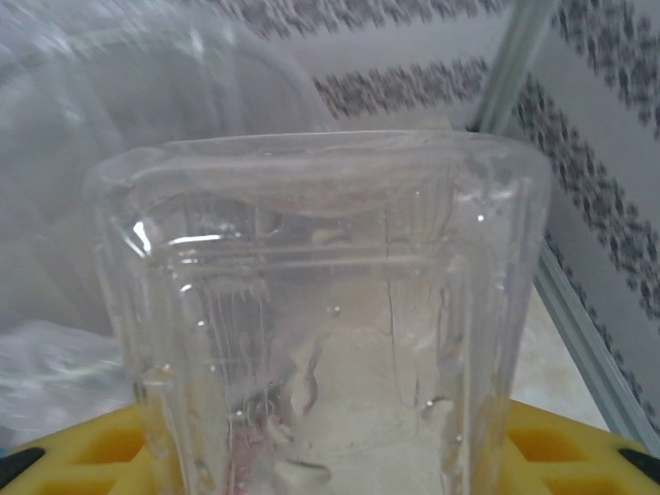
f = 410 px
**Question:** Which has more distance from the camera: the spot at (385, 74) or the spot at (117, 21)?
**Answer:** The spot at (385, 74)

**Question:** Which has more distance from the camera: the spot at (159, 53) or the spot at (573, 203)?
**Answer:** The spot at (573, 203)

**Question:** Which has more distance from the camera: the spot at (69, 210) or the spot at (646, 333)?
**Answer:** The spot at (646, 333)

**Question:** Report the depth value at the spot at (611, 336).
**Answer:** ~484 mm

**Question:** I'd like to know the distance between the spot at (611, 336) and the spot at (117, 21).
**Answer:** ~596 mm

